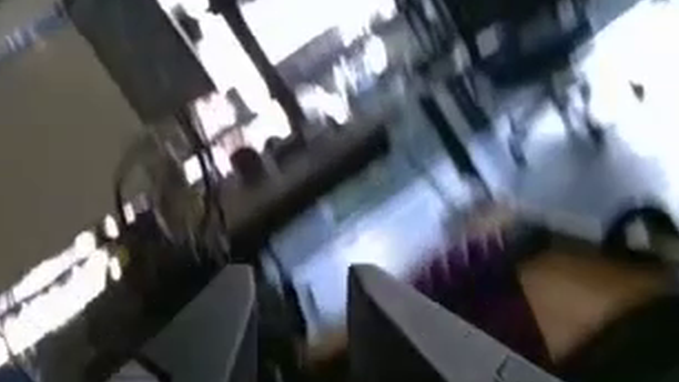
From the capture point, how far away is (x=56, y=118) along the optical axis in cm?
312.9

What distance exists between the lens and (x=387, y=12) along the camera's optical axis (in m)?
3.334

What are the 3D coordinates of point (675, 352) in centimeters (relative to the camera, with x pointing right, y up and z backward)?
(25.5, -12.4, -59.7)

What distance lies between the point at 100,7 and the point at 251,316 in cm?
161.0

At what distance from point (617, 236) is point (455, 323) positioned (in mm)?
710

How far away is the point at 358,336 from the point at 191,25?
55.14 inches

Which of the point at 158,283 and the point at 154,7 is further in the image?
the point at 154,7

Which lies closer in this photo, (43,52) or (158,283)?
(158,283)

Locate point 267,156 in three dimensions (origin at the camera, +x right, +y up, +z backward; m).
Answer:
(-0.147, 0.069, -1.424)

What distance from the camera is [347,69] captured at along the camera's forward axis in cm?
310.5

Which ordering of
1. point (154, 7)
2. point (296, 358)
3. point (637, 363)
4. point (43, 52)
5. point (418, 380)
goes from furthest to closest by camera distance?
point (43, 52) > point (154, 7) > point (296, 358) > point (637, 363) > point (418, 380)

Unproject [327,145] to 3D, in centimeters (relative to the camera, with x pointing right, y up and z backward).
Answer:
(-2.6, 8.2, -130.6)

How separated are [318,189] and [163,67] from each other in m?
0.474

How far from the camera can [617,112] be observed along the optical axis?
3400 mm

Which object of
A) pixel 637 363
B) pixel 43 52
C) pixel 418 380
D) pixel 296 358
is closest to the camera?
pixel 418 380

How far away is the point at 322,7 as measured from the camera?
129.11 inches

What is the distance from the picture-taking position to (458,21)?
255.6cm

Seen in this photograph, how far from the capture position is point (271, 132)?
1.471 m

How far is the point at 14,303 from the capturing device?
10.509 feet

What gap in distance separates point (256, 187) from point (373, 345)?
121.5 cm

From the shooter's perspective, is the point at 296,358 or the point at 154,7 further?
the point at 154,7

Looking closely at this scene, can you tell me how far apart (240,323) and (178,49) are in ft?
4.624

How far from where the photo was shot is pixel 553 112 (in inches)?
131.62
